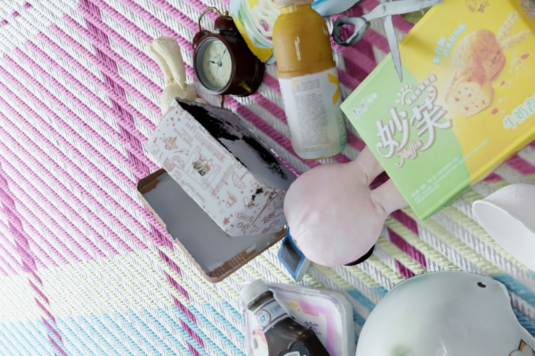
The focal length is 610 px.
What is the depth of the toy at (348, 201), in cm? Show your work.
Edge pixels: (297, 246), (392, 180)
Physical size ≈ 13.4 cm
Apparent size = √((392 - 297)² + (246 - 180)²) = 116 px
Distance = focal length × physical size / apparent size = 610 × 13.4 / 116 = 70.5 cm
